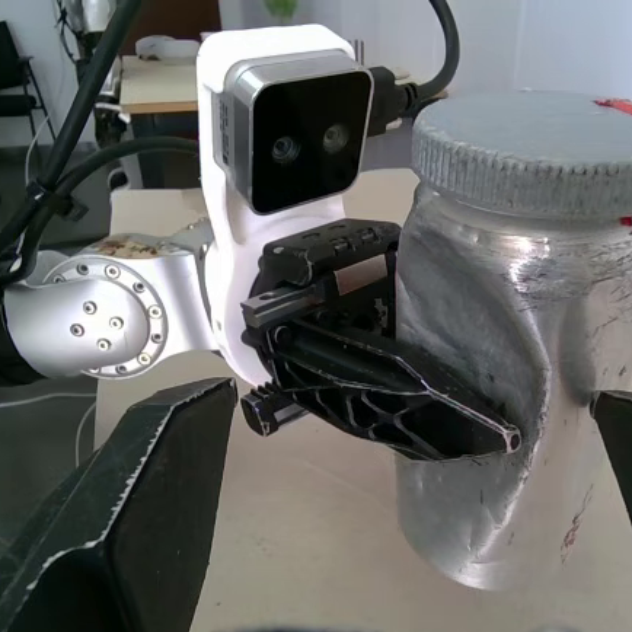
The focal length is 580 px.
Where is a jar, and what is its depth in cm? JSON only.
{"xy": [535, 254], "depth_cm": 9.8}
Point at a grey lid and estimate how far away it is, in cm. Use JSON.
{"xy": [535, 153], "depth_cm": 9.2}
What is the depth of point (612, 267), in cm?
9.9
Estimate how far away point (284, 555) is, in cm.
24.5
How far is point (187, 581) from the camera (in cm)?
7.6
